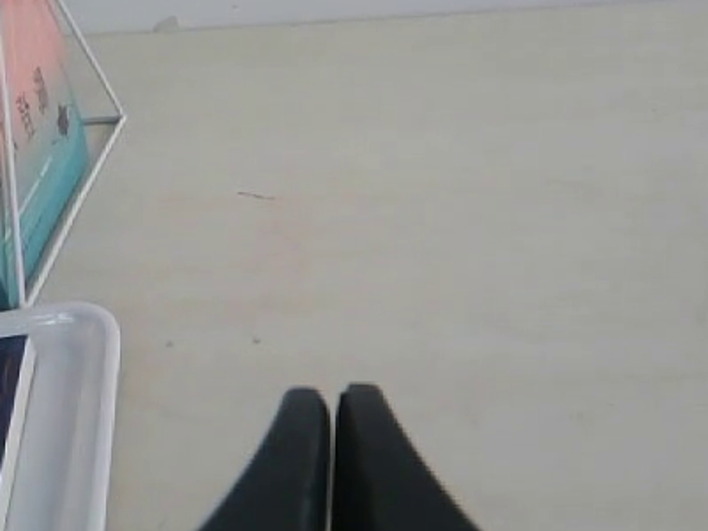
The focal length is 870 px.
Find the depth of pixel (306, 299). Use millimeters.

412 millimeters

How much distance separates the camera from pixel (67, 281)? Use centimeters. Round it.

44 centimeters

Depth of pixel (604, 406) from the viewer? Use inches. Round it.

14 inches

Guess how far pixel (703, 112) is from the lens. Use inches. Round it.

20 inches

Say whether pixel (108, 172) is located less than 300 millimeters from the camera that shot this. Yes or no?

No

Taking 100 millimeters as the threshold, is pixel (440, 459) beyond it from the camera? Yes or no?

Yes

